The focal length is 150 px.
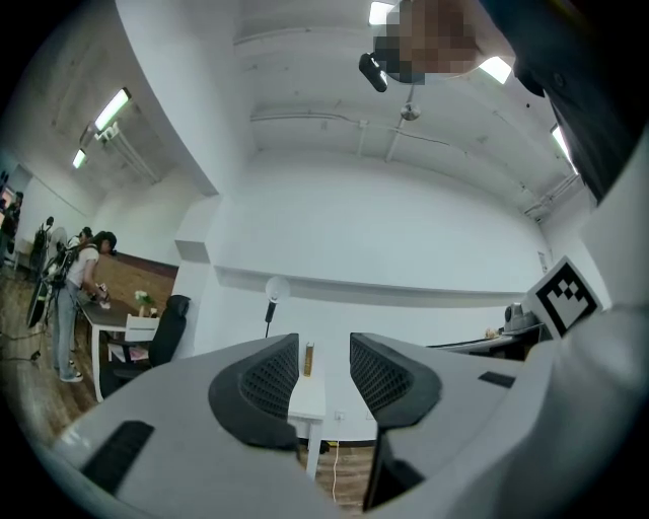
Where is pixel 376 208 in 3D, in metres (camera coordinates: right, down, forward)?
(0.485, -0.485, 1.392)

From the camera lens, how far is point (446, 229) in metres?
1.346

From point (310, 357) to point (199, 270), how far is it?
3.826ft

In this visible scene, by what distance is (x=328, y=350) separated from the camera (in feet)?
3.586

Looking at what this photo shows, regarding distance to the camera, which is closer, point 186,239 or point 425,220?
point 186,239

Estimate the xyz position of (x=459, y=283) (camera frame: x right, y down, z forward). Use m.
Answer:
(1.237, 0.229, 1.146)

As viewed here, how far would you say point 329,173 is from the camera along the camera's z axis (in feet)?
5.064

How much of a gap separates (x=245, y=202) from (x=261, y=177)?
1.192 feet

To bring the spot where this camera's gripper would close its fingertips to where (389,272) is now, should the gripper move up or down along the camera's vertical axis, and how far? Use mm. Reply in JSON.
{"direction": "down", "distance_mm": 56}

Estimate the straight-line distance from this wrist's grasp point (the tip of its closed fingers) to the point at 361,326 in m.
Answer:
1.199

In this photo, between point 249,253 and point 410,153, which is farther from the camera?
point 410,153

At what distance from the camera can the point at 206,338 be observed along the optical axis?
1019 mm

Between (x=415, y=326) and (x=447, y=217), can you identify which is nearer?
(x=415, y=326)

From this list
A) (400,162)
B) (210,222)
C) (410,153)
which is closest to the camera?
(210,222)

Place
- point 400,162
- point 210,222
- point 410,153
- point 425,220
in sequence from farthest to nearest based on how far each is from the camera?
point 400,162 → point 410,153 → point 425,220 → point 210,222

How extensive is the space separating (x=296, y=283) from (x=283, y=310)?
253mm

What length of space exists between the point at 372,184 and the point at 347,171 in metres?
0.324

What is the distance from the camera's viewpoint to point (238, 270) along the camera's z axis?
1187 millimetres

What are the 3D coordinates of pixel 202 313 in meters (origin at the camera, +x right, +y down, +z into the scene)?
(-1.009, 0.450, 1.010)

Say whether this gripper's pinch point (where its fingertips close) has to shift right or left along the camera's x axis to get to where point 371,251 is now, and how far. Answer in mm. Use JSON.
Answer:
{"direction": "right", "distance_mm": 366}

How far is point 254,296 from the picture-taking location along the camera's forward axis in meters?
1.227

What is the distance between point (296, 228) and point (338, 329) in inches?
35.81

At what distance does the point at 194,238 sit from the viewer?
1045 mm

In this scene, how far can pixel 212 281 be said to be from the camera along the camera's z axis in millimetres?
1144

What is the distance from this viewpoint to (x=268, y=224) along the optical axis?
1.300 m

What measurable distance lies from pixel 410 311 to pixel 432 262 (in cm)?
48.7

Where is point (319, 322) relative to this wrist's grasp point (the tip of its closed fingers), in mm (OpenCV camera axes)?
(-58, 461, 1059)
